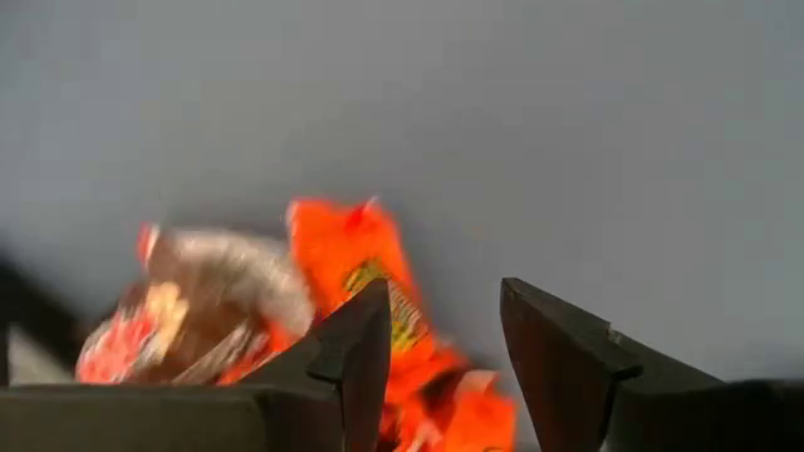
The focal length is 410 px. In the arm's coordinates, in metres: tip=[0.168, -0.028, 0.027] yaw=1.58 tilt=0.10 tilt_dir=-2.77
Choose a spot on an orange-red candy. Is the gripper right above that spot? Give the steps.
Orange-red candy: pixel (358, 258)
Going straight down, the gripper lands at: (438, 258)
Error right in the image ≈ -0.026 m
Error up in the image ≈ 0.006 m
Image right, in the arm's axes = (cos(yaw), sin(yaw)) = (cos(1.58), sin(1.58)) = (-0.009, 1.000)
Image up, in the arm's axes = (-sin(yaw), cos(yaw)) = (-1.000, -0.009)
Move = error right * image right + error up * image up = -0.026 * (-0.009, 1.000) + 0.006 * (-1.000, -0.009) = (-0.006, -0.026) m
Target = tip + move = (0.168, -0.028) + (-0.006, -0.026) = (0.162, -0.054) m
Length of the move = sqrt((-0.006)^2 + (-0.026)^2) = 0.027 m
Lined up (within 0.02 m)? 0.027 >= 0.02, so no
